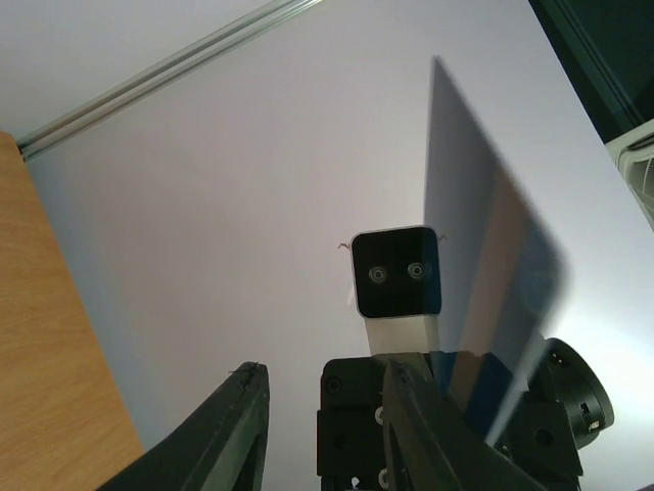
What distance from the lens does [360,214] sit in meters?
0.700

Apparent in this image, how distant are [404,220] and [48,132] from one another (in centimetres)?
67.8

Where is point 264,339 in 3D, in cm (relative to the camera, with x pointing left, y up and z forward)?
(10.4, -16.8, 69.7)

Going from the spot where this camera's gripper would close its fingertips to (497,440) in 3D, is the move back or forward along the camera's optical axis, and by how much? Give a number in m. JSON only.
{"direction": "forward", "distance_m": 0.059}

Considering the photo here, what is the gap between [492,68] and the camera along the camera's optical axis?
693mm

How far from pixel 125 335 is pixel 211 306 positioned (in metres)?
0.166

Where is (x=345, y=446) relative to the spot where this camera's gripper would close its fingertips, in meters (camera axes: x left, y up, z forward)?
(-0.009, -0.051, 0.071)

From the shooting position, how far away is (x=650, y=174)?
1.987m

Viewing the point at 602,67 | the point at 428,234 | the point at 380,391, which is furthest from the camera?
the point at 602,67

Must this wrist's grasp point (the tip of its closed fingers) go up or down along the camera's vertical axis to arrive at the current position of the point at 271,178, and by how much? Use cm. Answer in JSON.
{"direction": "up", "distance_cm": 14.9}

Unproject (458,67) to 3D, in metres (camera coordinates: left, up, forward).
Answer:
(-0.237, 0.309, 0.700)

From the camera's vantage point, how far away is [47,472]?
0.484 m

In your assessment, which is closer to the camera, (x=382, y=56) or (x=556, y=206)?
(x=556, y=206)

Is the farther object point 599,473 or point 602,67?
point 602,67

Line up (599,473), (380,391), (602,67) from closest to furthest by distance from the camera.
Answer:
1. (380,391)
2. (599,473)
3. (602,67)

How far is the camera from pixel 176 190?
2.396 ft

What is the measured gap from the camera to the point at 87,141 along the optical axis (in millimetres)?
754

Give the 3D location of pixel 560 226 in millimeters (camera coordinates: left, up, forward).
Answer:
(-397, 27, 665)

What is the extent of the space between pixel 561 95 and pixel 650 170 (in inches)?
70.95

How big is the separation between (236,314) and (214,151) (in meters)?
0.297

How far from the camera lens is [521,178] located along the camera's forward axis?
2.220 ft

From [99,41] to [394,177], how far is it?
52.0 cm

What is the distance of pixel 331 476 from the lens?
0.166m

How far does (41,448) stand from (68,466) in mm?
46

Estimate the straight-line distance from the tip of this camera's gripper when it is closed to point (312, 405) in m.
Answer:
0.636

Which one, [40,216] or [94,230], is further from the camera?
[94,230]

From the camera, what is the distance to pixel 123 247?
72.9cm
